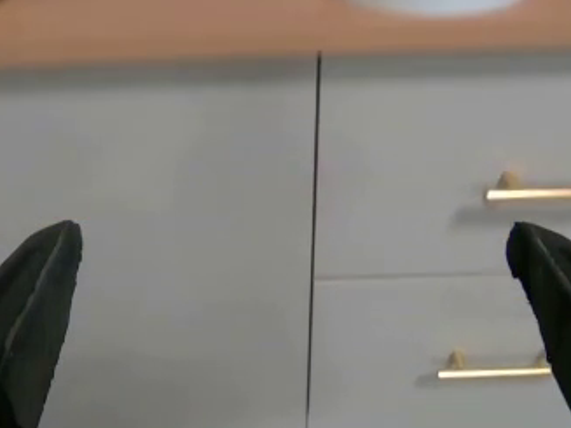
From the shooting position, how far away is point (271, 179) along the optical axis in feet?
1.436

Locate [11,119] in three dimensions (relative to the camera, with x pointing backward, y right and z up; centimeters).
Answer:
(-39.7, -19.5, 6.7)

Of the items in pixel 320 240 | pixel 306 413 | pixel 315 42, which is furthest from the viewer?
pixel 306 413

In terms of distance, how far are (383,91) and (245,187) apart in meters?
0.124

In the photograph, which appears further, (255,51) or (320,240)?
(320,240)

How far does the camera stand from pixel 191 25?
358 mm

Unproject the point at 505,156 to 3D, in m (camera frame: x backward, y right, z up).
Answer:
(-0.439, 0.165, 0.043)

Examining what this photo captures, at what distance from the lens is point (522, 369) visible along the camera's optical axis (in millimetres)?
581

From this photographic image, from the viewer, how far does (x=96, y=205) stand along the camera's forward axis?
446 mm

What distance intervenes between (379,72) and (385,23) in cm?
3.7

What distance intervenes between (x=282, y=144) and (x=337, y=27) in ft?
0.311

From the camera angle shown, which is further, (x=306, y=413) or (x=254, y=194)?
(x=306, y=413)

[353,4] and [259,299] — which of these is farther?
[259,299]

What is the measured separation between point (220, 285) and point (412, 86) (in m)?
0.235

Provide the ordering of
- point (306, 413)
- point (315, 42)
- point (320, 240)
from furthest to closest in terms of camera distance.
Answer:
point (306, 413) > point (320, 240) > point (315, 42)

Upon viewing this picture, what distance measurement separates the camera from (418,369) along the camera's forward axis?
0.592 metres

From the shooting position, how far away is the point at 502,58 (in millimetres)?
391

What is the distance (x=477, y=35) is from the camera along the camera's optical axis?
364mm

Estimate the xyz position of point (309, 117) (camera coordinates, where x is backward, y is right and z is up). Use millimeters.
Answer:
(-407, 16, 67)

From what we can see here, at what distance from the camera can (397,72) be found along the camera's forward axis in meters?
0.391

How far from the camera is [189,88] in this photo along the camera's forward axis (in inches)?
15.26

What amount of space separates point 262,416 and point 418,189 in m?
0.337

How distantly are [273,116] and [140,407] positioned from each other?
1.293 ft
